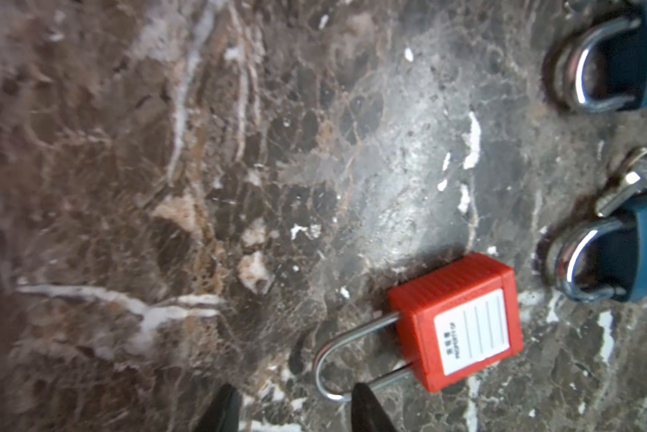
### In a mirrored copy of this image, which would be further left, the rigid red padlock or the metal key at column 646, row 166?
The metal key

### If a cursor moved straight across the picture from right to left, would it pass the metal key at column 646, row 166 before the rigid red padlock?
Yes

